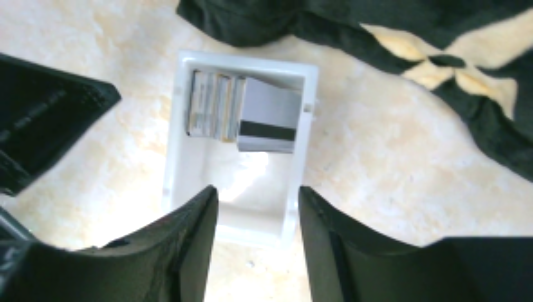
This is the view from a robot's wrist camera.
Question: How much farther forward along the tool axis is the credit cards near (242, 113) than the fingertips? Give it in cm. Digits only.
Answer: 8.8

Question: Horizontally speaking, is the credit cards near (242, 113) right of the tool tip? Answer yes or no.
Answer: No.

